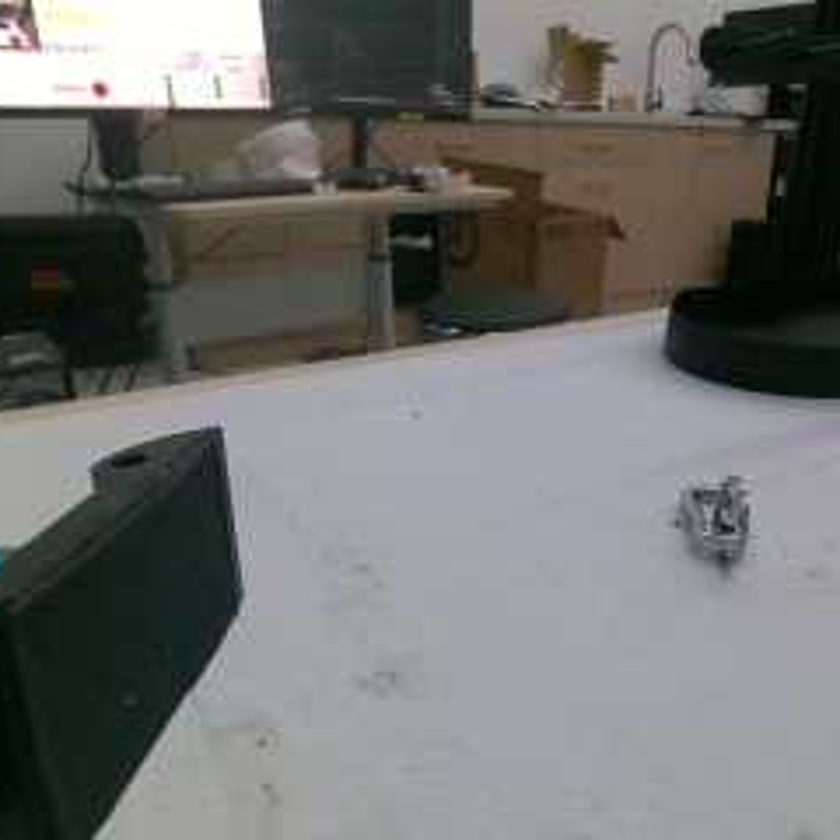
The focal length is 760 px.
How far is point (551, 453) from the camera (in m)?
0.333
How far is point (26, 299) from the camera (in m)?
2.151
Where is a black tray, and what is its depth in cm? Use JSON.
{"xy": [792, 351], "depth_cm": 40.4}
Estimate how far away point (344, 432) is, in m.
0.352
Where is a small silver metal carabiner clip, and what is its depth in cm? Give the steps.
Pixel: (715, 502)
Endpoints: (684, 523), (747, 523)
Apparent span = 747 − 684 = 63 px
True span ≈ 2.2 cm
Depth = focal length × true span / apparent span = 760 × 2.2 / 63 = 26.5 cm
